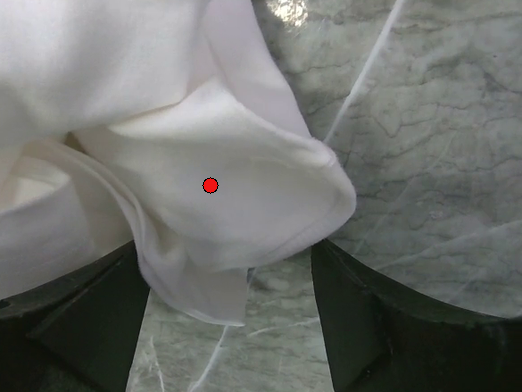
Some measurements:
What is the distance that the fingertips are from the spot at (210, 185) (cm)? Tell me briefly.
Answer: Distance from the fingertips to the spot at (210, 185): 4.0 centimeters.
